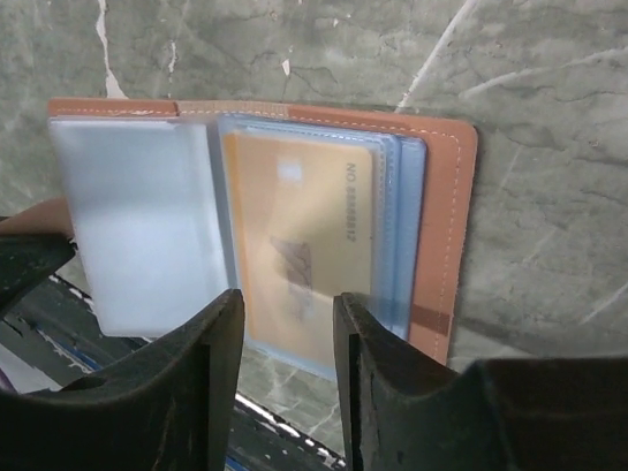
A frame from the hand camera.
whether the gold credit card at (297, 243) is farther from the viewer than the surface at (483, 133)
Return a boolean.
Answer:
true
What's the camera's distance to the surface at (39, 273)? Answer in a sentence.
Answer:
I'd say 0.198 m.
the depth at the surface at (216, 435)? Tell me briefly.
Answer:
Roughly 0.106 m.
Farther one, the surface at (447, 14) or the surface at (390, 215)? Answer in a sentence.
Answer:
That would be the surface at (390, 215).
